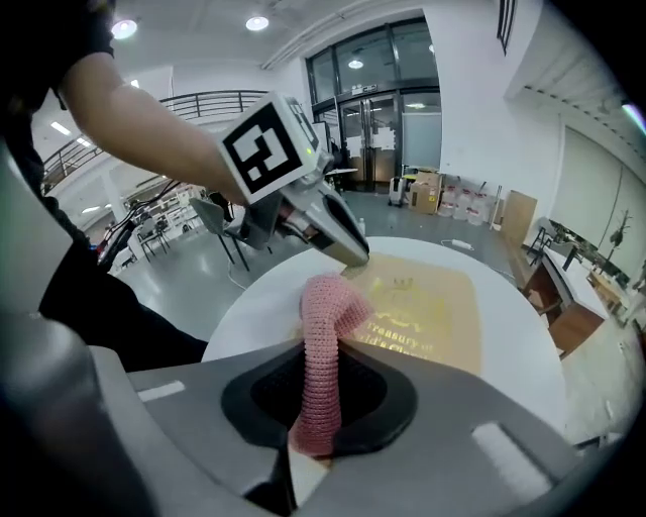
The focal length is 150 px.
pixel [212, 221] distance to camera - 44 inches
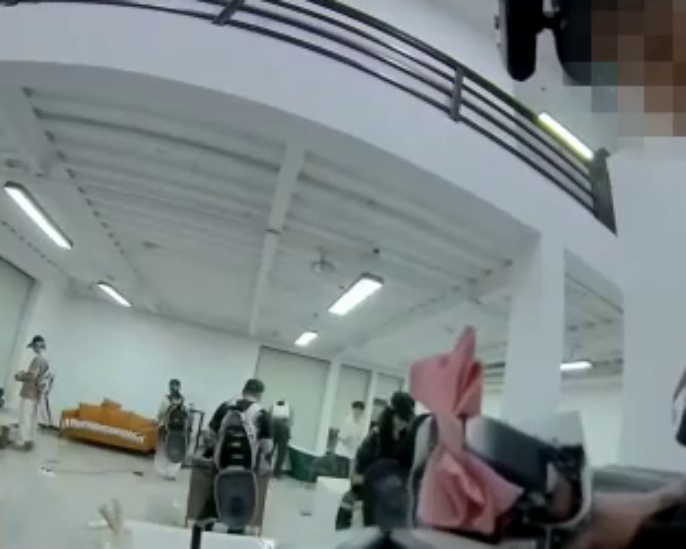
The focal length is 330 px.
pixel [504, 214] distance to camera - 73 inches
